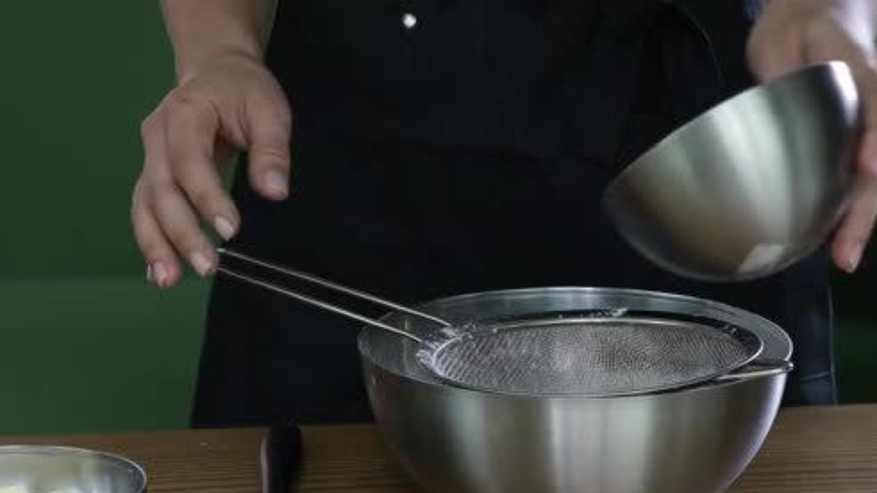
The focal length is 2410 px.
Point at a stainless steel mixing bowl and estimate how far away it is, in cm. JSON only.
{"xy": [570, 434], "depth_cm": 136.6}
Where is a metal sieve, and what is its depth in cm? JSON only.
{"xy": [558, 345], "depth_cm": 155.9}
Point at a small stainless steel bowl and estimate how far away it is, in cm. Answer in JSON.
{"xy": [745, 179], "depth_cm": 139.1}
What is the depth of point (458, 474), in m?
1.409
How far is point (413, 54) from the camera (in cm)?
179.9
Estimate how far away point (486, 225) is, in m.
1.809
